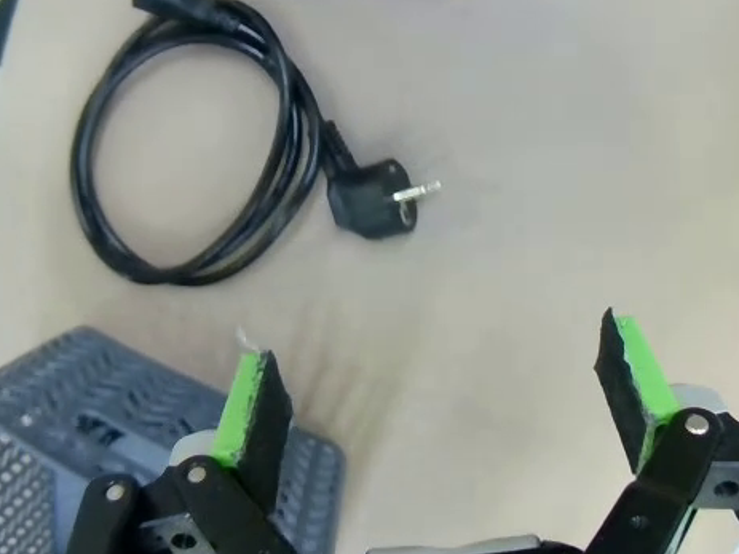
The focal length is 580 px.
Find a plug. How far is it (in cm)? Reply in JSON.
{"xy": [374, 200], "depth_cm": 27.1}
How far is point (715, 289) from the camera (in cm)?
31.2
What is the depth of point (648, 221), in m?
0.30
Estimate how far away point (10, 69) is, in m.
0.28
